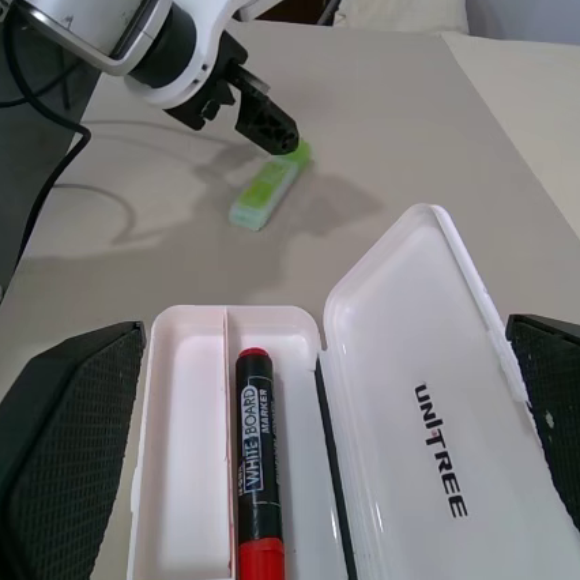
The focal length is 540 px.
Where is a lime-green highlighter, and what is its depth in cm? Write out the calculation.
Location: (260, 198)
Edges: (257, 174), (285, 194)
Apparent span = √((285 − 257)² + (194 − 174)²) = 34 px
Real span ≈ 2.6 cm
Depth = focal length × real span ÷ apparent span = 540 × 2.6 ÷ 34 = 41.3 cm
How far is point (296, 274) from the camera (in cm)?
34.1
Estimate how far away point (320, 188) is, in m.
0.406
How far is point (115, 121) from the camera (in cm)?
44.2
